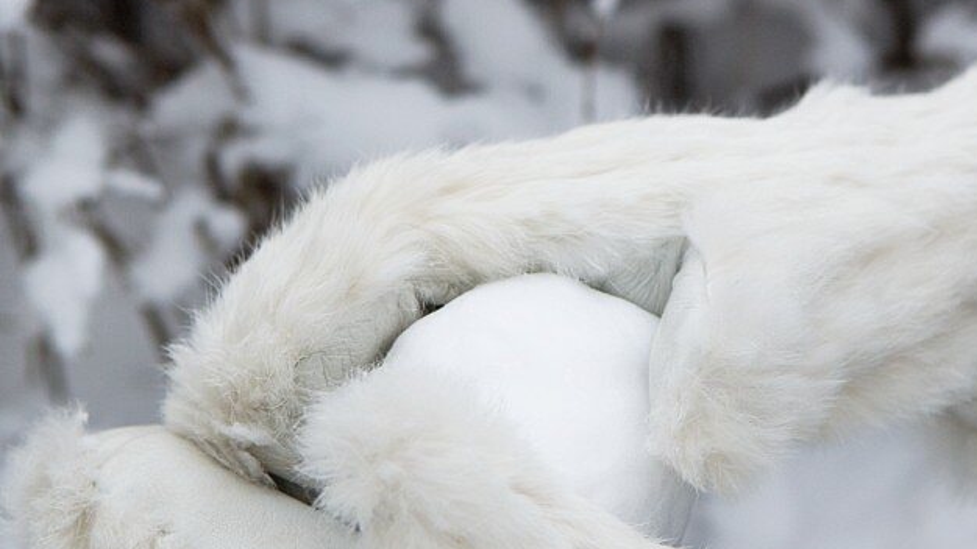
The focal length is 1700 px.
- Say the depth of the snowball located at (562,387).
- From the viewpoint of this photo, the snowball located at (562,387) is 43.9 centimetres away.
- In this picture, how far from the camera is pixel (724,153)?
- The distance from the camera to pixel (724,153) is 47.6 centimetres.
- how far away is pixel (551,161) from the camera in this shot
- The camera sees pixel (551,161) at a depth of 47.1 centimetres.
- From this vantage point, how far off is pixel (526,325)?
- Pixel (526,325) lies at roughly 44.5 centimetres from the camera.
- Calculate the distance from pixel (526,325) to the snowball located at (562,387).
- In the real scene, pixel (526,325) and the snowball located at (562,387) are separated by 1.9 centimetres, point to point.
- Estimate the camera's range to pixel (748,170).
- Measured from the camera, pixel (748,170) is 47.0 centimetres away.
